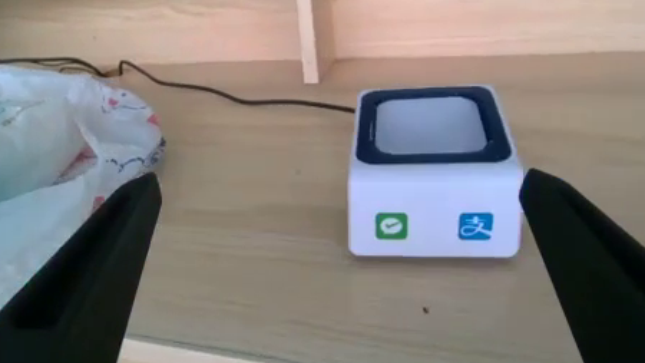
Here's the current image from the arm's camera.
**Question:** Quick one: the surface at (353, 234) nearer the lens than the surface at (43, 52)?
**Answer:** Yes

**Question:** If I'm looking through this camera, how far away is the surface at (628, 158)? No need to be exact. Say it as you would aloud.
**Answer:** Three hundred seventy-eight millimetres

**Question:** Which is farther away in this picture, the surface at (475, 237) or the surface at (585, 42)?
**Answer:** The surface at (585, 42)

**Question:** distance from camera to the surface at (607, 65)? No need to be exact. Say it as you would aloud.
**Answer:** Five hundred fifty-five millimetres

**Question:** Report the point-to-point distance between the surface at (43, 52) and the surface at (475, 237). No need to be exact. Say it as you would aloud.
**Answer:** Seven hundred eighty-two millimetres

**Question:** Checking: how far is the surface at (492, 253) from my camera right now? No need to be exact. Say it as you would aloud.
**Answer:** Two hundred eighty-one millimetres

